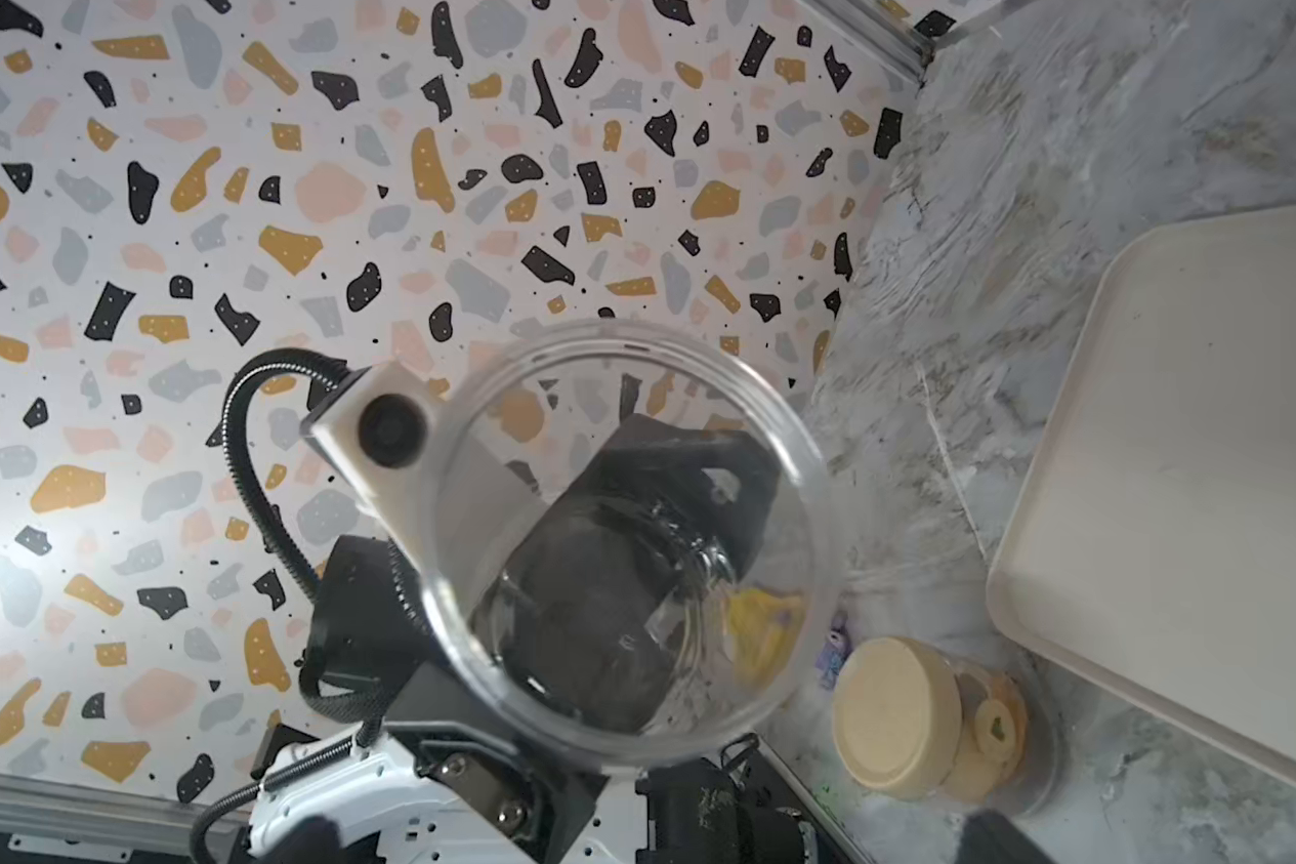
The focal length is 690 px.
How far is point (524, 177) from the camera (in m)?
0.729
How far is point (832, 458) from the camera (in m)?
0.702
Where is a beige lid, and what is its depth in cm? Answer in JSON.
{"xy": [895, 699], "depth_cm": 38.7}
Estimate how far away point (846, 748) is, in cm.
40.9
